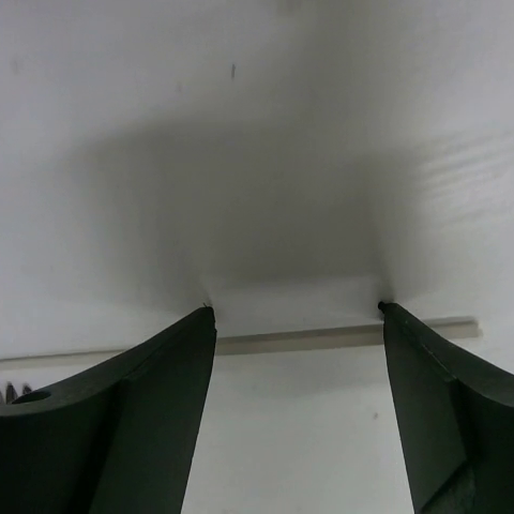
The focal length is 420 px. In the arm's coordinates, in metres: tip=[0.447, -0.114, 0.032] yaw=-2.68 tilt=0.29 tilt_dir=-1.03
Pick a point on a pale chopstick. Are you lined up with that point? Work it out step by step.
Pale chopstick: at (333, 338)
Where the gripper would land: (299, 308)
Error right in the image: about 0.013 m
Error up in the image: about -0.015 m
Image right, in the arm's axes = (cos(yaw), sin(yaw)) = (cos(-2.68), sin(-2.68)) = (-0.895, -0.445)
Image up, in the arm's axes = (-sin(yaw), cos(yaw)) = (0.445, -0.895)
Move = error right * image right + error up * image up = 0.013 * (-0.895, -0.445) + (-0.015) * (0.445, -0.895) = (-0.018, 0.008) m
Goal = tip + move = (0.447, -0.114) + (-0.018, 0.008) = (0.429, -0.106) m
Distance to move = sqrt((-0.018)^2 + 0.008^2) = 0.01970 m
Lined up (within 0.02 m)? 0.01970 < 0.02, so yes
